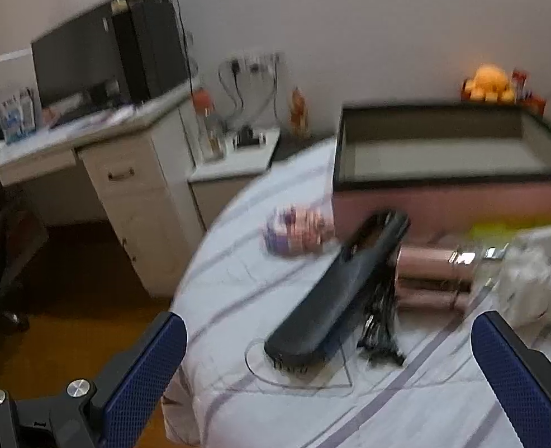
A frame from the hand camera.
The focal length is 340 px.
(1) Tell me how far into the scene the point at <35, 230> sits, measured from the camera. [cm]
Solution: 187.6 cm
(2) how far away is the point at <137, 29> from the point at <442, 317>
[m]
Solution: 1.183 m
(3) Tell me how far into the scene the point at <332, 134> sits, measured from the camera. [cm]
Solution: 134.3 cm
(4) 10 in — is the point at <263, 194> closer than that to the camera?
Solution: No
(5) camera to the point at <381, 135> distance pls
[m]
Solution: 0.455 m
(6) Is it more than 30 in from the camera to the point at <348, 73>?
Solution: Yes
